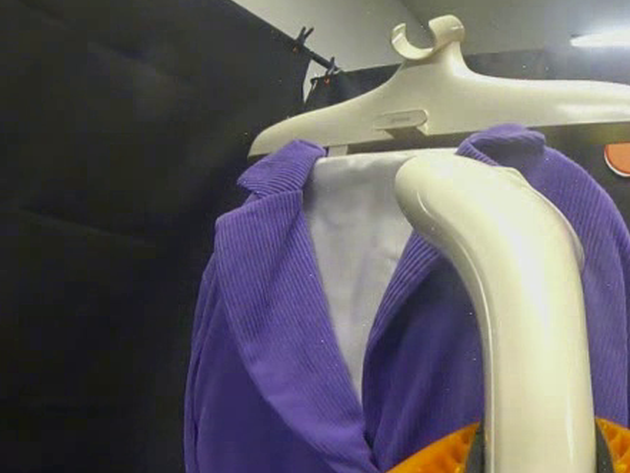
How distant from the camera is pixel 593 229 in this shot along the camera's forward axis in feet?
0.754

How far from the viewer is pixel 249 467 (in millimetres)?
310

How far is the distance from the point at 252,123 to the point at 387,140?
34.91 inches

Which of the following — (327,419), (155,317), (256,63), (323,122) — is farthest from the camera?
(256,63)

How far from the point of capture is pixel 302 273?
33.3 cm

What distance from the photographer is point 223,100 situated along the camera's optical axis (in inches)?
44.28

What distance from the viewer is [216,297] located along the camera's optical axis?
38.9 centimetres

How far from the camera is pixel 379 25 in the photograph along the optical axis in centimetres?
233.8

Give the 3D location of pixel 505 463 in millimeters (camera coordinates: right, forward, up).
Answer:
(40, 97, -66)

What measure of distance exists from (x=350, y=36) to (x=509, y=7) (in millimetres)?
1080

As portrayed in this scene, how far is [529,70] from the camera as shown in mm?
904

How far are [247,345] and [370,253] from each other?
0.112 metres

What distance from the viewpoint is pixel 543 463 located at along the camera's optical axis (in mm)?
91

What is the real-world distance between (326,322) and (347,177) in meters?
0.125

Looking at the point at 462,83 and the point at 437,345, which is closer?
the point at 437,345

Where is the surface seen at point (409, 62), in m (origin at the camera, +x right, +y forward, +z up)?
(0.073, 0.386, 0.176)

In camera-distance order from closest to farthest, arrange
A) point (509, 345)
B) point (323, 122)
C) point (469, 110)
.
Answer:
point (509, 345) < point (469, 110) < point (323, 122)

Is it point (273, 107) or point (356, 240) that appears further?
point (273, 107)

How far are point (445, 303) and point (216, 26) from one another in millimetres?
1142

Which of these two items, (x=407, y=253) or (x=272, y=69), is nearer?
(x=407, y=253)

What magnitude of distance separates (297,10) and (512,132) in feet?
6.022

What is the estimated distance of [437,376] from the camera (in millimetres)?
248

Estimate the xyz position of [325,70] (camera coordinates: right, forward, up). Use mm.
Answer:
(-6, 1446, 598)
